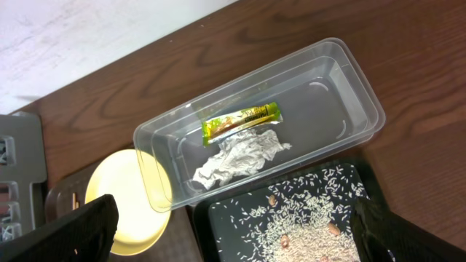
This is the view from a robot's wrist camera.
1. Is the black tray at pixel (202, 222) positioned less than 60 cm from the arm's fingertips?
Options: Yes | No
Yes
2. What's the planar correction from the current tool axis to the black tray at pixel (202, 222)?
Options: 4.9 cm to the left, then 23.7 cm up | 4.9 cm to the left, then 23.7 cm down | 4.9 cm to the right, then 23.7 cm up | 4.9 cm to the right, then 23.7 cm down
4.9 cm to the left, then 23.7 cm down
